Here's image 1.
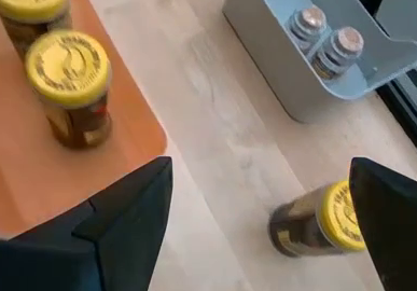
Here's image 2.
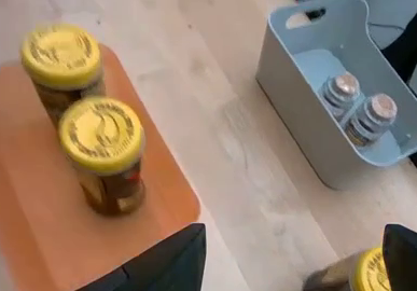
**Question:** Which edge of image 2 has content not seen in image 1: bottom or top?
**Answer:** top

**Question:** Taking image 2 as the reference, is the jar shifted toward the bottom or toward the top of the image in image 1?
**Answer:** toward the top

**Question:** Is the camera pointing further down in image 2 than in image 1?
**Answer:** no

